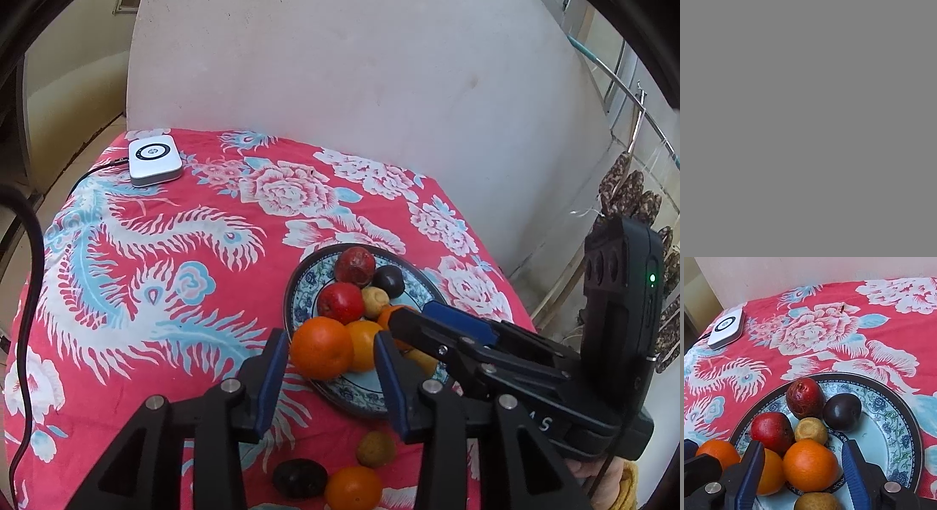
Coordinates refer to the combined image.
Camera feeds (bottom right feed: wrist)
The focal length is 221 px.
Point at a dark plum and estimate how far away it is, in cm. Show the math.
Location: (841, 413)
Opposite edges: (822, 412), (861, 412)
Size in the image = 861 − 822 = 39 px
Physical size ≈ 2.8 cm
Depth = focal length × physical size ÷ size in the image = 221 × 2.8 ÷ 39 = 15.9 cm
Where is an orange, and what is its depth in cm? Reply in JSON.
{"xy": [811, 466], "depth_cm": 11.9}
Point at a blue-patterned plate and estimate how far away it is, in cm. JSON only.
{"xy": [903, 430], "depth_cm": 13.7}
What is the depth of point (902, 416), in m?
0.14
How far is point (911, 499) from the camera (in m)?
0.07
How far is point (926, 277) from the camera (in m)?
0.28
